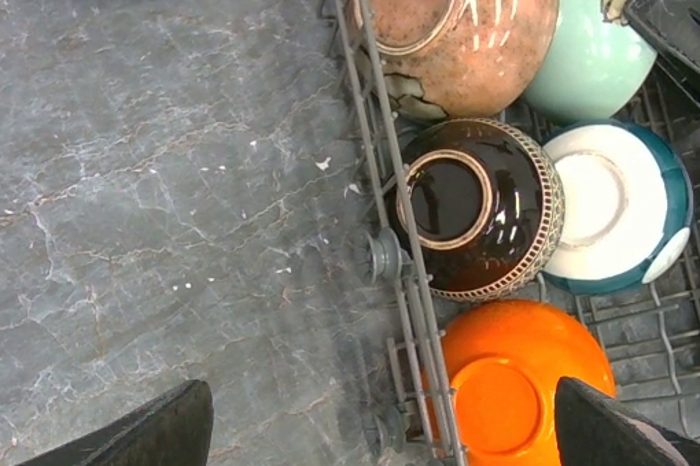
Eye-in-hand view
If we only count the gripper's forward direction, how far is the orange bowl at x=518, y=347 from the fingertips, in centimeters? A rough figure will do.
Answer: roughly 11 cm
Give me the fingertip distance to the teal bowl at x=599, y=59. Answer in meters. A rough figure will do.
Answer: roughly 0.29 m
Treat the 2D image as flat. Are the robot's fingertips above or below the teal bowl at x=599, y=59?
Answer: below
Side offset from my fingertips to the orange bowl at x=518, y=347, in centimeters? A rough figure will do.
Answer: right: 7 cm
